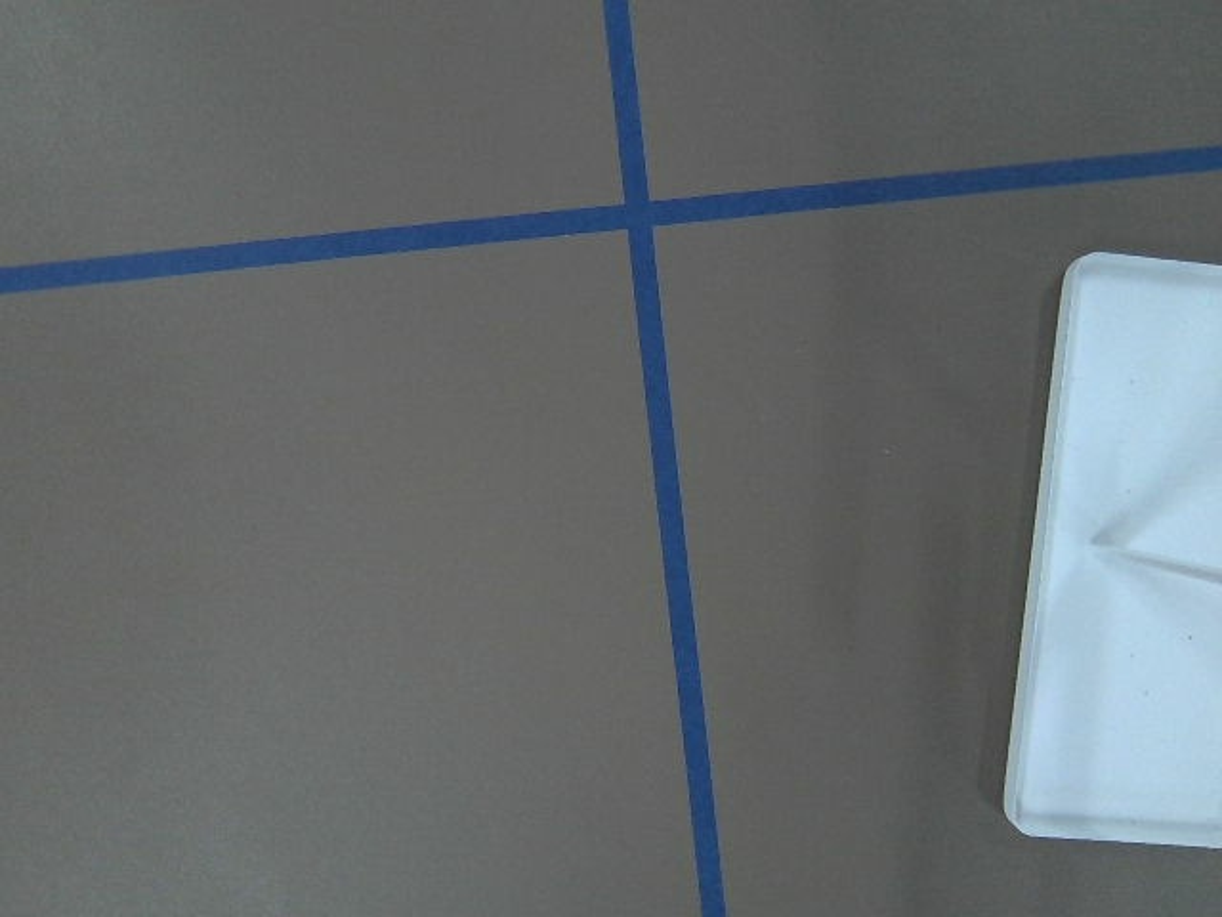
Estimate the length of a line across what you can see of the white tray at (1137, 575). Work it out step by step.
Physical size ≈ 24.5 cm
Edges: (1113, 255), (1113, 839)
Size in the image = 839 - 255 = 584 px
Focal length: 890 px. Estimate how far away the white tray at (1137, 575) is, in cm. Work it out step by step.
Depth = focal length × physical size / size in the image = 890 × 24.5 / 584 = 37.3 cm
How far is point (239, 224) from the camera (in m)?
0.350
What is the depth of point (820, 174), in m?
0.359
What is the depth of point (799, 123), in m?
0.358
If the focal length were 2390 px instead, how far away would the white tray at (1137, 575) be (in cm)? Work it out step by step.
Depth = focal length × physical size / size in the image = 2390 × 24.5 / 584 = 100.3 cm
